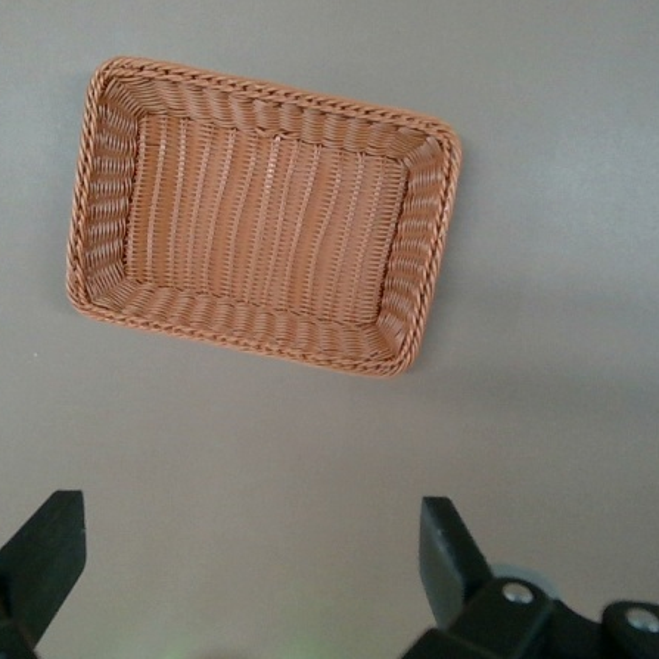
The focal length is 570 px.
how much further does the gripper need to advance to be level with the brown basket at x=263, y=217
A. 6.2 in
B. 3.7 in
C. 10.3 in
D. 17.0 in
D
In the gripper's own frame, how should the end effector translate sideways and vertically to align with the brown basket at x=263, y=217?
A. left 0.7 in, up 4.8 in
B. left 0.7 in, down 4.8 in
A
